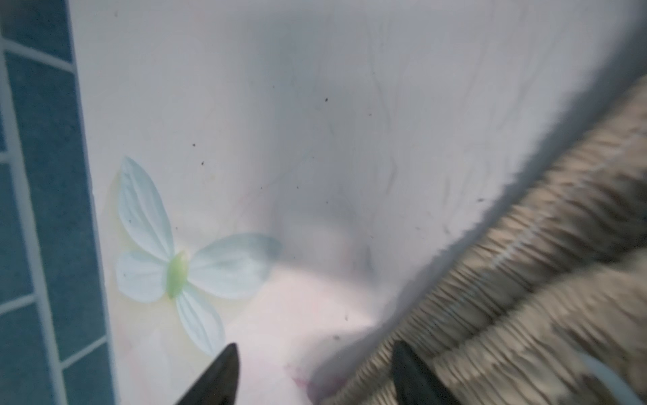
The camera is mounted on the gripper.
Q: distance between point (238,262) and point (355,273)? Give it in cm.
6.2 cm
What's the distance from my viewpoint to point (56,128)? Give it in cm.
16.2 cm
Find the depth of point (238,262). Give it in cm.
12.2 cm
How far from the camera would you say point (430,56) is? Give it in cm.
8.3 cm
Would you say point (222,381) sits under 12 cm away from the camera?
yes
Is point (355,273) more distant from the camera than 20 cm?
no
